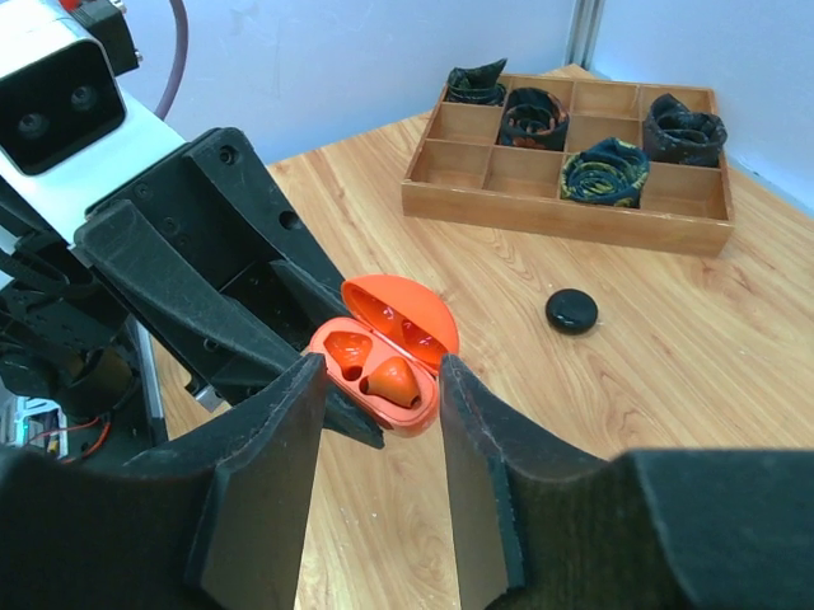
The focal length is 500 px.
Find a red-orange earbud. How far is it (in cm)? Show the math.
Pixel: (391, 381)
Edges: (372, 371), (419, 388)
Size in the image = √((419 − 372)² + (388 − 371)²) = 50 px
Physical size ≈ 1.6 cm
Depth = focal length × physical size ÷ size in the image = 500 × 1.6 ÷ 50 = 16.0 cm
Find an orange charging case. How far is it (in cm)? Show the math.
Pixel: (402, 331)
Edges: (358, 404), (425, 287)
Size in the image = √((425 − 358)² + (404 − 287)²) = 135 px
Physical size ≈ 4.3 cm
Depth = focal length × physical size ÷ size in the image = 500 × 4.3 ÷ 135 = 15.9 cm
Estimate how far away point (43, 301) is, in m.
0.279
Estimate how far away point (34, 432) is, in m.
0.448
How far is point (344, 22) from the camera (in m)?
0.623
